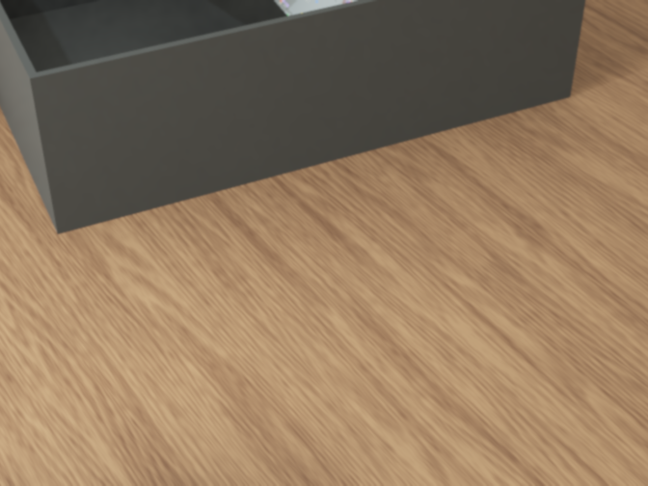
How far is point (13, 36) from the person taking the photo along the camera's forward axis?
74.8 centimetres

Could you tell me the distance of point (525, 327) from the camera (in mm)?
719

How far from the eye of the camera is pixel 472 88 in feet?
2.842

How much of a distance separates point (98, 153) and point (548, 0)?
1.097 ft

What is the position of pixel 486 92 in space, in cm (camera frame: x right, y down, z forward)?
(11.8, -11.0, 87.5)

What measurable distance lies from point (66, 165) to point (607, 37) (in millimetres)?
473

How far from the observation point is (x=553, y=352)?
2.307 ft

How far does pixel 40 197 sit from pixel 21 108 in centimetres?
6.6

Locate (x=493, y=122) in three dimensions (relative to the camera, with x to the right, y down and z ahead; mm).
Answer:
(125, -89, 888)

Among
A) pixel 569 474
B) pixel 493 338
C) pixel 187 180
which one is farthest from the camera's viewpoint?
pixel 187 180

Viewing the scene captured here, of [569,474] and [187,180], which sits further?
[187,180]

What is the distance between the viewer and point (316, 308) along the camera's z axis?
2.400ft

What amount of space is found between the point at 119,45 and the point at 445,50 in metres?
0.286

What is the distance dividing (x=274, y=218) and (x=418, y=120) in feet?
0.456

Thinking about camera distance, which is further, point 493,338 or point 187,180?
point 187,180

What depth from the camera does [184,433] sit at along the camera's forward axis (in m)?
0.653

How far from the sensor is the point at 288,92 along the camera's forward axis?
0.798 metres

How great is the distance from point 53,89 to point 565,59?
1.261 feet

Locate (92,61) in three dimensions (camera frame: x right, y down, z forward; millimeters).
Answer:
(-141, -111, 725)

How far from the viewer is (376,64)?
816 millimetres

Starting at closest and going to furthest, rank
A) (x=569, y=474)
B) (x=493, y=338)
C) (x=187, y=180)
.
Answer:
(x=569, y=474) < (x=493, y=338) < (x=187, y=180)

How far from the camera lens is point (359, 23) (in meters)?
0.789
